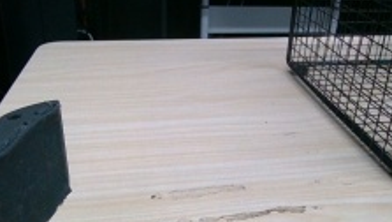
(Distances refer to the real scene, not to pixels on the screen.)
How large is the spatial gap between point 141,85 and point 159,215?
0.594 ft

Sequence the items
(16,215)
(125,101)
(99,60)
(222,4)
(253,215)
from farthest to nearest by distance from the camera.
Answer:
(222,4)
(99,60)
(125,101)
(253,215)
(16,215)

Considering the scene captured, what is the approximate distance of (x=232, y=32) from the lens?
2133mm

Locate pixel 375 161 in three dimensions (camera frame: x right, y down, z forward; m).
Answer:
(0.128, 0.036, 0.266)

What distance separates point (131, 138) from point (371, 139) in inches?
6.98

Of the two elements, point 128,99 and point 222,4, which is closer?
point 128,99

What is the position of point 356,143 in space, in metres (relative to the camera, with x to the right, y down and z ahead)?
(0.122, 0.025, 0.286)

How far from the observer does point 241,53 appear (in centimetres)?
46.2

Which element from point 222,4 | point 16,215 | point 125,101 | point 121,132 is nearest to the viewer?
point 16,215

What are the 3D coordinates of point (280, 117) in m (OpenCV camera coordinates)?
(0.072, 0.005, 0.323)

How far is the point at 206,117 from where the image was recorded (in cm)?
32.0

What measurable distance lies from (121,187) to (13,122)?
0.166 metres

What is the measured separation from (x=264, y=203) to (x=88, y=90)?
8.18 inches

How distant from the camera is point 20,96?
35.0 centimetres

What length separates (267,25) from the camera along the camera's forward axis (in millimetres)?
2136

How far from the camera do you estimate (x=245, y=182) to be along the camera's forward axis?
0.800 feet

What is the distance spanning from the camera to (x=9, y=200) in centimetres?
7.0

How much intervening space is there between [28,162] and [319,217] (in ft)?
0.593

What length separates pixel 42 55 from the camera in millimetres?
441

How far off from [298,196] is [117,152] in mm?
126

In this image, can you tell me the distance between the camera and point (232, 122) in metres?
0.313

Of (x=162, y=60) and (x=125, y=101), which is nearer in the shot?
(x=125, y=101)

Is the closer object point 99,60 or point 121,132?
point 121,132
